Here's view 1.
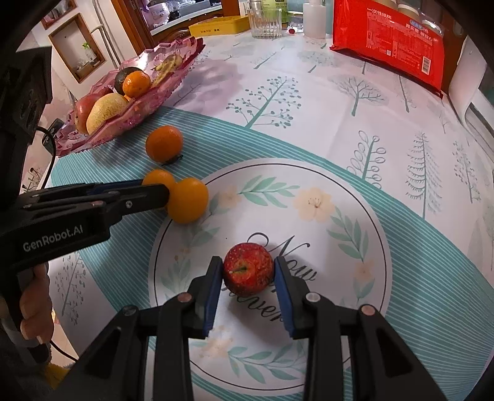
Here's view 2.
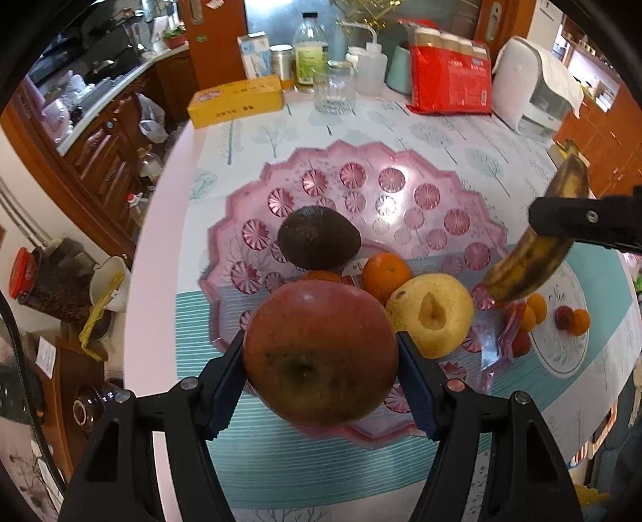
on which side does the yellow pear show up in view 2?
right

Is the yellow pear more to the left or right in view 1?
left

